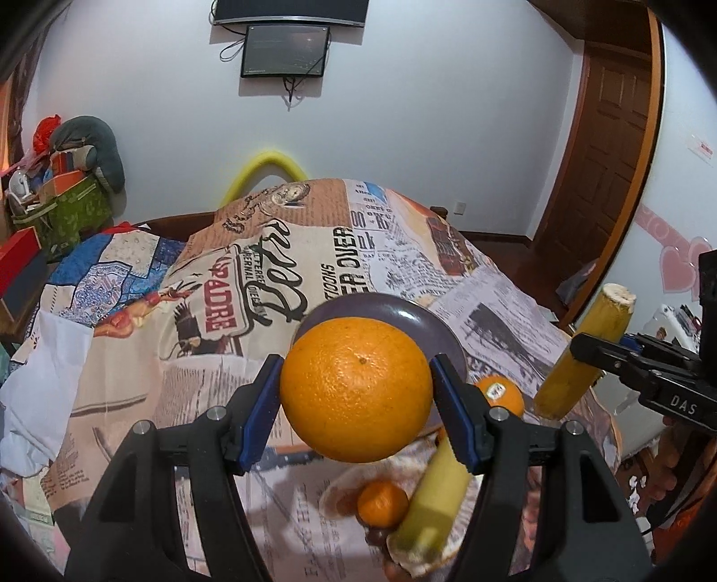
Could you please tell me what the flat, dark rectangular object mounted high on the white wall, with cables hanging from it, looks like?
It looks like a wall-mounted screen or electronic panel.
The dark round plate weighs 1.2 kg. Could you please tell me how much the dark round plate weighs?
It weighs 1.2 kg.
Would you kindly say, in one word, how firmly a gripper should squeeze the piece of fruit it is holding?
Gently
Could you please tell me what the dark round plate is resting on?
The dark plate is resting on a cloth printed like newspaper.
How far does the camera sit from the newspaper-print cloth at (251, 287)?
around 0.375 m
